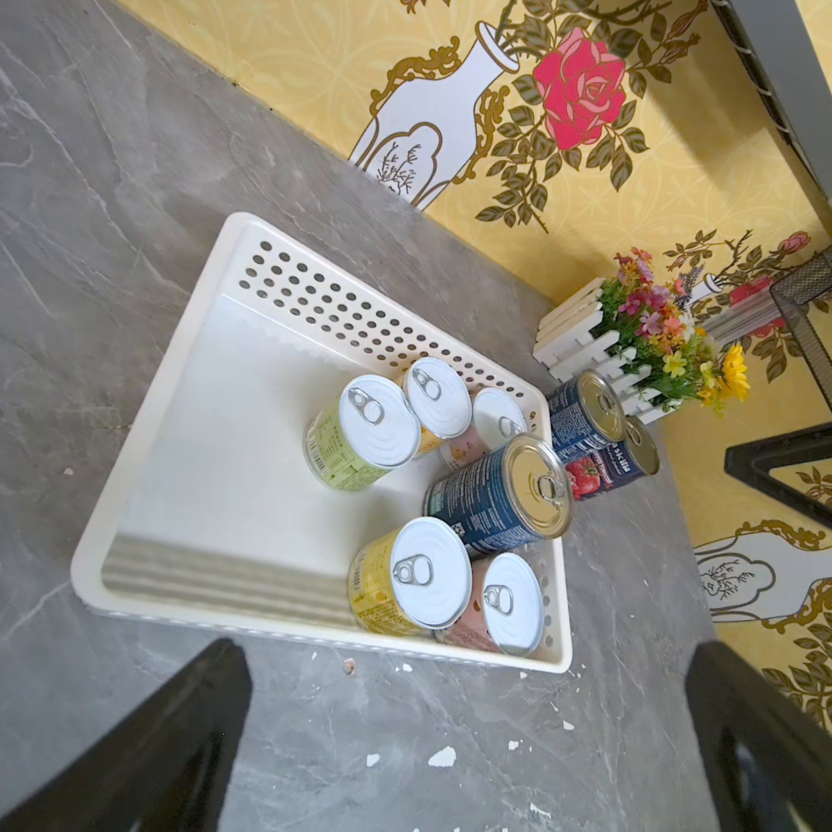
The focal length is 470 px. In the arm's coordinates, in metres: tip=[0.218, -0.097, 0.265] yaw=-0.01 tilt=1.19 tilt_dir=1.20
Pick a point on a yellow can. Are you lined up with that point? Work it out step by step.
Yellow can: pixel (408, 579)
Where the gripper would land if it went straight down: (155, 708)
Error right in the image ≈ 0.126 m
Error up in the image ≈ 0.074 m
Image right, in the arm's axes = (cos(yaw), sin(yaw)) = (cos(-0.01), sin(-0.01)) = (1.000, -0.010)
Image up, in the arm's axes = (-sin(yaw), cos(yaw)) = (0.010, 1.000)
Move = error right · image right + error up · image up = 0.126 · (1.000, -0.010) + 0.074 · (0.010, 1.000) = (0.127, 0.073) m
Goal = tip + move = (0.218, -0.097) + (0.127, 0.073) = (0.345, -0.024) m
Length of the move = √(0.127² + 0.073²) = 0.146 m
Lined up (within 0.02 m)? 0.146 ≥ 0.02, so no
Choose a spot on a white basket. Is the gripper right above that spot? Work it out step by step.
White basket: pixel (218, 541)
Where the gripper would land if it went straight down: (155, 708)
Error right in the image ≈ 0.010 m
Error up in the image ≈ 0.091 m
Image right, in the arm's axes = (cos(yaw), sin(yaw)) = (cos(-0.01), sin(-0.01)) = (1.000, -0.010)
Image up, in the arm's axes = (-sin(yaw), cos(yaw)) = (0.010, 1.000)
Move = error right · image right + error up · image up = 0.010 · (1.000, -0.010) + 0.091 · (0.010, 1.000) = (0.011, 0.091) m
Goal = tip + move = (0.218, -0.097) + (0.011, 0.091) = (0.229, -0.006) m
Length of the move = √(0.011² + 0.091²) = 0.092 m
Lined up (within 0.02 m)? 0.092 ≥ 0.02, so no
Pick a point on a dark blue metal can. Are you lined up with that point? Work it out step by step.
Dark blue metal can: pixel (505, 500)
Where the gripper would land if it went straight down: (155, 708)
Error right in the image ≈ 0.184 m
Error up in the image ≈ 0.131 m
Image right, in the arm's axes = (cos(yaw), sin(yaw)) = (cos(-0.01), sin(-0.01)) = (1.000, -0.010)
Image up, in the arm's axes = (-sin(yaw), cos(yaw)) = (0.010, 1.000)
Move = error right · image right + error up · image up = 0.184 · (1.000, -0.010) + 0.131 · (0.010, 1.000) = (0.185, 0.129) m
Goal = tip + move = (0.218, -0.097) + (0.185, 0.129) = (0.403, 0.032) m
Length of the move = √(0.185² + 0.129²) = 0.226 m
Lined up (within 0.02 m)? 0.226 ≥ 0.02, so no
